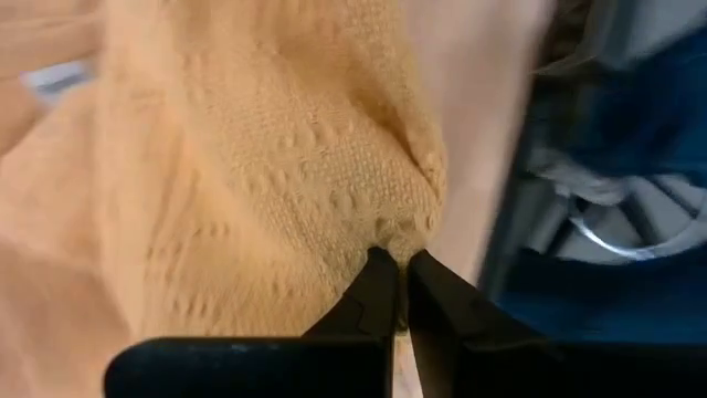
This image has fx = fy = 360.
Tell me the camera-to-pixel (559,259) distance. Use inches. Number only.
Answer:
10.3
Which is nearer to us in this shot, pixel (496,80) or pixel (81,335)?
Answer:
pixel (81,335)
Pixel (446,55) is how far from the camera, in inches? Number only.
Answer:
8.8
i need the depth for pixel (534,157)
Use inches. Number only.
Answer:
9.3
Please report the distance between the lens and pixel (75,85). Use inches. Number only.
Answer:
7.4
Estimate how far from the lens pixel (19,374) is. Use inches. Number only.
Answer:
7.3
